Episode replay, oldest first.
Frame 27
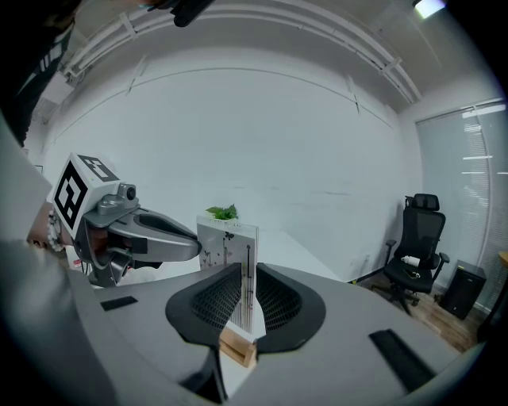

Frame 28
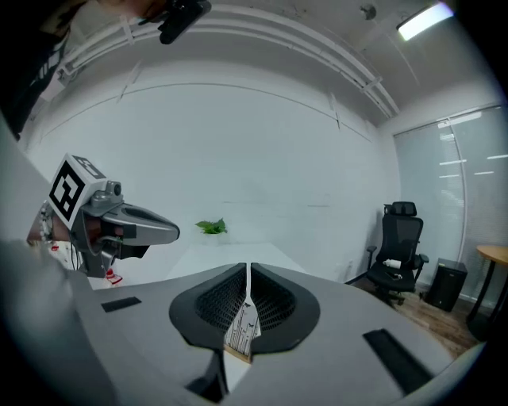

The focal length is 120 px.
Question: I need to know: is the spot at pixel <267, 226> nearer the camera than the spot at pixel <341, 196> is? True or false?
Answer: true

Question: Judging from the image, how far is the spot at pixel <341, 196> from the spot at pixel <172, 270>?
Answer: 55.3 inches

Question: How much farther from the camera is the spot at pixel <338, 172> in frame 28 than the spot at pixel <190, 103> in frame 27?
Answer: 13.2 inches

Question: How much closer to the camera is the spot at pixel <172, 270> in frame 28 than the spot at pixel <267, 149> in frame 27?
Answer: 13.8 inches

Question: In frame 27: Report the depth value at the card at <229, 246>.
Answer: 4.3 inches

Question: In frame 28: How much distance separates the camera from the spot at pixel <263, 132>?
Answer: 33.6 inches

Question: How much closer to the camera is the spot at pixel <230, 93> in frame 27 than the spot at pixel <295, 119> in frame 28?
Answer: 8.6 inches

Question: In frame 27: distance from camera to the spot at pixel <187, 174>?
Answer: 29.0 inches

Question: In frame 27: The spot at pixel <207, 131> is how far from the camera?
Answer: 28.2 inches

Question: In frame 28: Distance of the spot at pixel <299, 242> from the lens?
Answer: 36.9 inches

